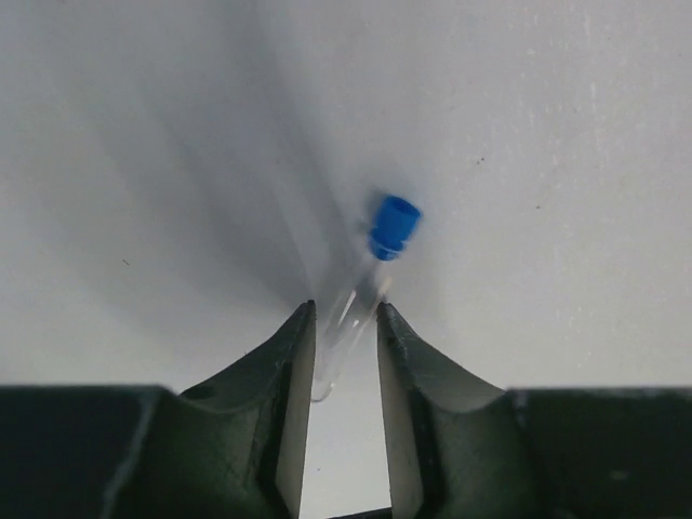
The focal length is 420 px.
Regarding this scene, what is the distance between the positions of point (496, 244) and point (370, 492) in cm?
15.1

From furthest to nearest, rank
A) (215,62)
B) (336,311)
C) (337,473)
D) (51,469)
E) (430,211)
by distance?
(337,473) → (336,311) → (430,211) → (215,62) → (51,469)

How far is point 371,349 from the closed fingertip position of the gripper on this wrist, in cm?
2.4

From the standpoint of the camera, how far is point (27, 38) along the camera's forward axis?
0.108 meters

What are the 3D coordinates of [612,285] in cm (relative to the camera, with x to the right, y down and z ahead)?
(9.2, 0.8, 14.7)

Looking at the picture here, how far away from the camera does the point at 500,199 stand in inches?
5.15

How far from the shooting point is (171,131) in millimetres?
121

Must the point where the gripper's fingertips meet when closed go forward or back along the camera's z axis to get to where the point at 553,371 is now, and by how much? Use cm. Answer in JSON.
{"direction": "forward", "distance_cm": 2.0}

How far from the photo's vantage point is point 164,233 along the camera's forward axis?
138mm

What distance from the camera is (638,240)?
138 millimetres

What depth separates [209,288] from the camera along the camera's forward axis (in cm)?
14.9

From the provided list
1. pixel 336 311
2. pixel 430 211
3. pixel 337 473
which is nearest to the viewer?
pixel 430 211

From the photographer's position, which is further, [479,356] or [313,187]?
[479,356]

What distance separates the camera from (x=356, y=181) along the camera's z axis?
0.420 ft

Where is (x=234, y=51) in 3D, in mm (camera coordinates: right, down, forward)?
(-30, -55, 110)

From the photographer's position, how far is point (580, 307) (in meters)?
0.152

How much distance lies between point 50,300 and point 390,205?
0.127m

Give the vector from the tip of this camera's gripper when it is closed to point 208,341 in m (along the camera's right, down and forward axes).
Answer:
(-0.053, 0.012, 0.013)

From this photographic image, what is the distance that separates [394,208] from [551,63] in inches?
2.24

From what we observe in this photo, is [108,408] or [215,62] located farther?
[215,62]

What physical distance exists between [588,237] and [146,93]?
0.141m

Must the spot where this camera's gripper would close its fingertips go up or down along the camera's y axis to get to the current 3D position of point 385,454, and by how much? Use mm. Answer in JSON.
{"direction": "down", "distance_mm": 73}

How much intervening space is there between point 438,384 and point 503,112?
3.14 inches

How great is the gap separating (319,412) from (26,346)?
0.393ft

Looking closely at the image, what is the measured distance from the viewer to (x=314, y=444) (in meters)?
0.195

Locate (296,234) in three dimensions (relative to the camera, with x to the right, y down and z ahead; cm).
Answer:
(-1.7, -0.9, 13.8)
